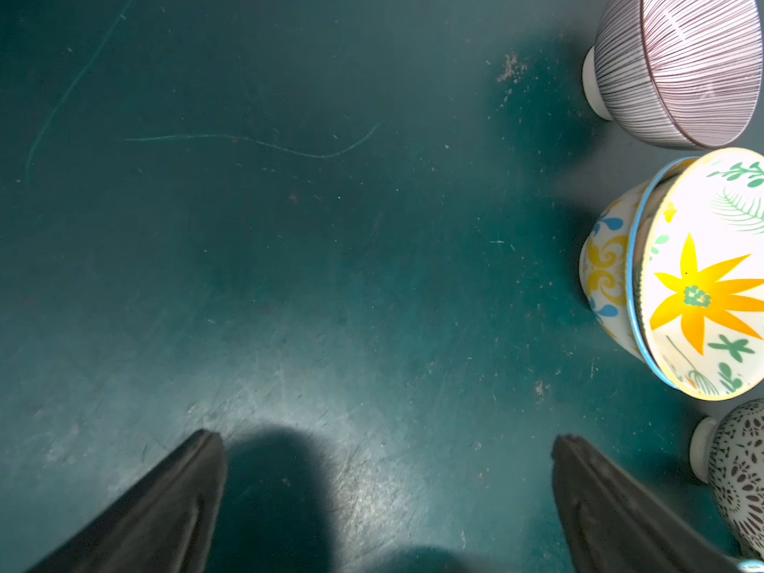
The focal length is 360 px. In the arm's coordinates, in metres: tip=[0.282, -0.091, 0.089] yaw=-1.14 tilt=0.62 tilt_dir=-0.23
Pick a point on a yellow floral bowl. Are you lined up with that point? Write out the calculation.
Yellow floral bowl: at (718, 262)
Where the gripper would land if lowered straight down: (323, 369)
Error right in the image ≈ 0.231 m
Error up in the image ≈ 0.043 m
Image right, in the arm's axes = (cos(yaw), sin(yaw)) = (cos(-1.14), sin(-1.14)) = (0.418, -0.909)
Image up, in the arm's axes = (-sin(yaw), cos(yaw)) = (0.909, 0.418)
Move = error right * image right + error up * image up = 0.231 * (0.418, -0.909) + 0.043 * (0.909, 0.418) = (0.136, -0.192) m
Target = tip + move = (0.282, -0.091) + (0.136, -0.192) = (0.418, -0.283) m
Length of the move = sqrt(0.136^2 + (-0.192)^2) = 0.235 m
Lined up (within 0.02 m)? 0.235 >= 0.02, so no
